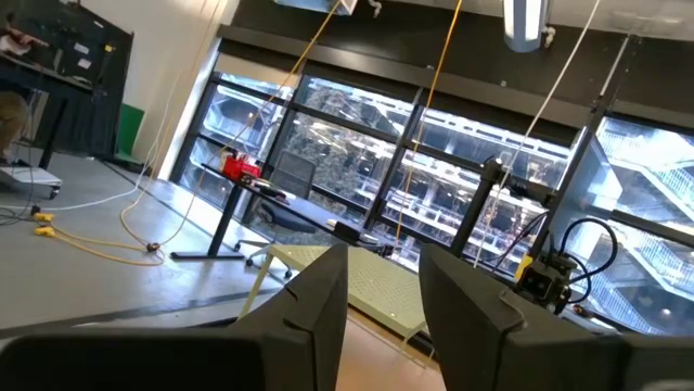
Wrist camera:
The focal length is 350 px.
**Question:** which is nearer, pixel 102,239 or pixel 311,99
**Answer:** Pixel 102,239, it seems.

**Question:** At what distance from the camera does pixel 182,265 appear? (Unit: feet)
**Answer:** Looks like 8.6 feet.

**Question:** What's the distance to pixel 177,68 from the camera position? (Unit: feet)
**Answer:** It's about 15.0 feet away.

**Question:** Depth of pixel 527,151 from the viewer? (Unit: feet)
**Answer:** 10.4 feet or so.

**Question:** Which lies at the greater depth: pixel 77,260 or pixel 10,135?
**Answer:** I think pixel 10,135.

